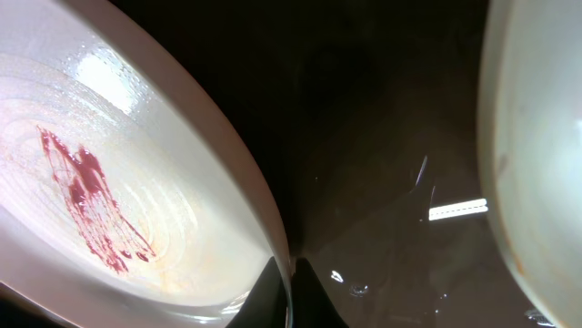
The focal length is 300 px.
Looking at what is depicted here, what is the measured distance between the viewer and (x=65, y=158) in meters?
0.112

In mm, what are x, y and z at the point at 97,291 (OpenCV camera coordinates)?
(-110, 74, 168)

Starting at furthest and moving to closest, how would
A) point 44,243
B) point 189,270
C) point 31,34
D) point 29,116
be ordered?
point 44,243 > point 189,270 > point 29,116 > point 31,34

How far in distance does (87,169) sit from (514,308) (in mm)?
153

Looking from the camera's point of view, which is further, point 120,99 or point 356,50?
point 120,99

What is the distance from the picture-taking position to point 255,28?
0.065 m

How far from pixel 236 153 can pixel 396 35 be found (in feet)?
0.168

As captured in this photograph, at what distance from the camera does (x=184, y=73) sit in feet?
0.262

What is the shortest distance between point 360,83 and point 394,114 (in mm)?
10

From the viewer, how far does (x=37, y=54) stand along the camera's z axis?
8.7 cm

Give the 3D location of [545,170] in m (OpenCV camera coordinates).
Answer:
(0.056, 0.002, 0.063)

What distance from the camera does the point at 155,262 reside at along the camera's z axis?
0.446 ft

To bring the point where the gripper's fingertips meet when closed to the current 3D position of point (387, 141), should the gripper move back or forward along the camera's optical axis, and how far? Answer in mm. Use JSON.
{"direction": "back", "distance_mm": 24}

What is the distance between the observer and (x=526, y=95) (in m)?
0.056

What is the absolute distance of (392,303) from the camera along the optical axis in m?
0.106

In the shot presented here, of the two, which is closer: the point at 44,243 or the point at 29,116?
the point at 29,116

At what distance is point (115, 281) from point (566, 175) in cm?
19.4

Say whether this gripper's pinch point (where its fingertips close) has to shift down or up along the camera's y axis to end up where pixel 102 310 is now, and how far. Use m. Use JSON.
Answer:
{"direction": "down", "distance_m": 0.049}

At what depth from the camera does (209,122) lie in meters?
0.082

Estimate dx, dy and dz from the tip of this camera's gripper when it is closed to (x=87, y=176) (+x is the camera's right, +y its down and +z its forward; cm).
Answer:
(-7.8, -3.0, 1.9)

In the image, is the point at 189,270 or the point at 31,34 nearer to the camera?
the point at 31,34

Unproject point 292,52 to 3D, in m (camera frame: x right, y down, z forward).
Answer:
(0.001, -0.025, 0.066)

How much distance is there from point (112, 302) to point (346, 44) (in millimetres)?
187

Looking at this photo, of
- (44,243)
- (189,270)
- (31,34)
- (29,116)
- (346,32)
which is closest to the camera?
(346,32)

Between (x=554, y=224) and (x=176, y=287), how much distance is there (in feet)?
0.477

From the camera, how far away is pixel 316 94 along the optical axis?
70 millimetres

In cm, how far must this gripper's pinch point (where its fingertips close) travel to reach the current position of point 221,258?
3.5
